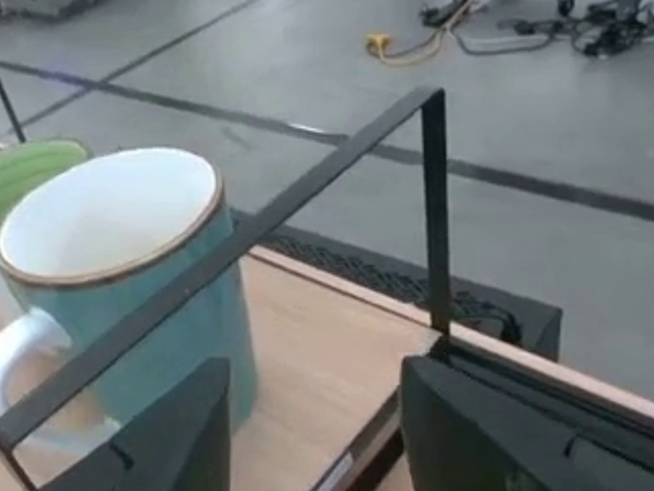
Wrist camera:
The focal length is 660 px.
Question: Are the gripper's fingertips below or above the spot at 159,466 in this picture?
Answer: Above.

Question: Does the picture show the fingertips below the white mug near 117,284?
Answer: Yes.

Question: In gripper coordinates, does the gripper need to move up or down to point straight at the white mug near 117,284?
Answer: down

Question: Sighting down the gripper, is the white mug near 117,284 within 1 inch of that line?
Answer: No.

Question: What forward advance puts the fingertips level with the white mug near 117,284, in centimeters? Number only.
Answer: 12.4

